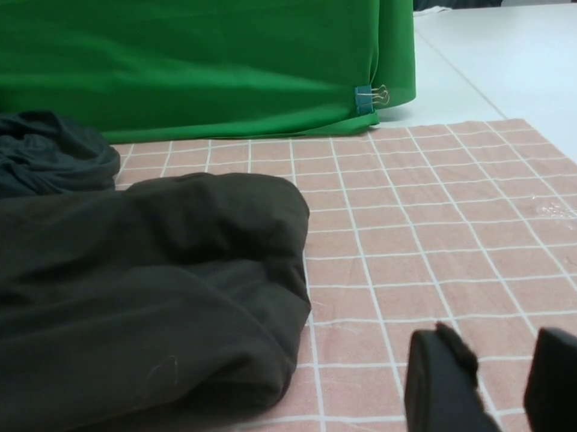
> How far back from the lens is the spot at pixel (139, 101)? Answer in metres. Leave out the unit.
0.650
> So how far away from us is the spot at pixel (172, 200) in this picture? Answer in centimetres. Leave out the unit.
39.2
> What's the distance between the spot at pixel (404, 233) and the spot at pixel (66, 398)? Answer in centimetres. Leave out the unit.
29.2
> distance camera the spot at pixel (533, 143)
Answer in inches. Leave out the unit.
23.9
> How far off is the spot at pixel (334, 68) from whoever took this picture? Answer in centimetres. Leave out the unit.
65.8
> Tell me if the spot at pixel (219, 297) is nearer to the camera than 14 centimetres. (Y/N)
N
